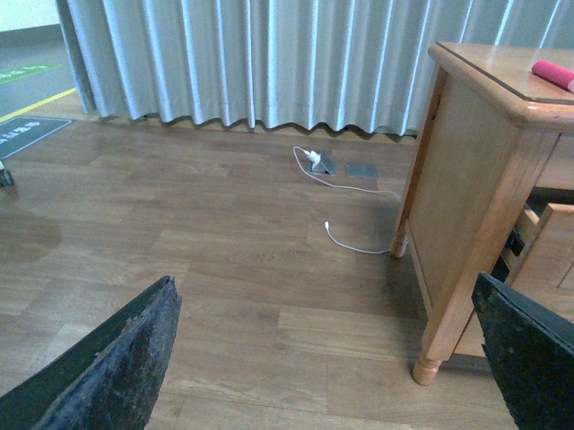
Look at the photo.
From the lens, point column 178, row 224 is about 107 cm away.
Relative to the camera, point column 143, row 190 sits at a depth of 122 cm.
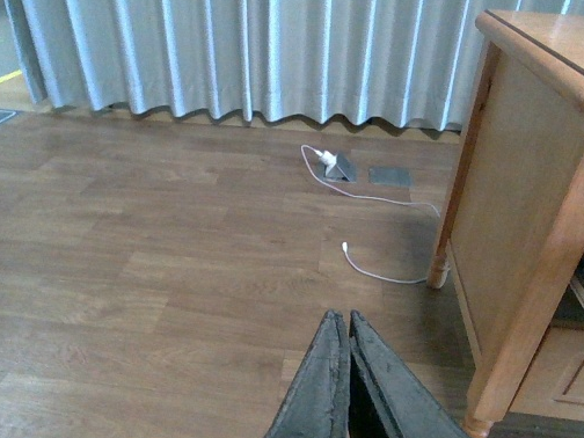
From the lens, point column 111, row 79 is about 173 cm away.
Relative to the camera, point column 357, row 307 sits at a depth of 92 cm.
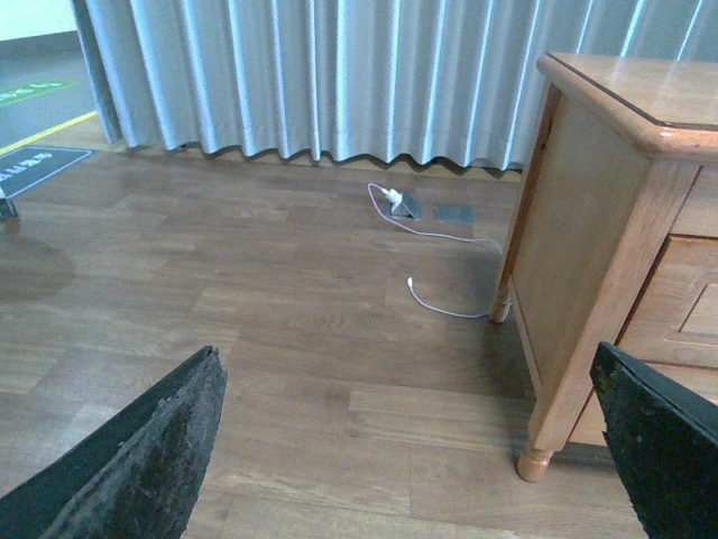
From the lens, point column 123, row 265 is about 111 cm away.
Relative to the camera, point column 340, row 108 sits at a depth of 160 cm.
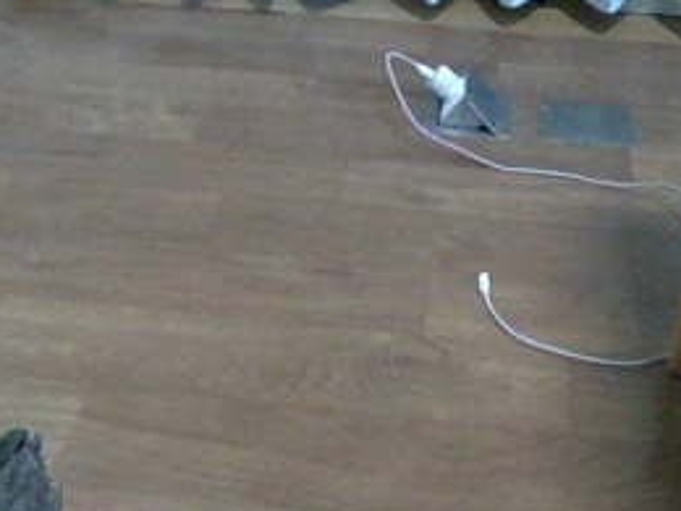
From the lens, point column 582, row 140 is about 136 cm away.
Relative to the camera, point column 69, row 14 sits at a depth of 168 cm.
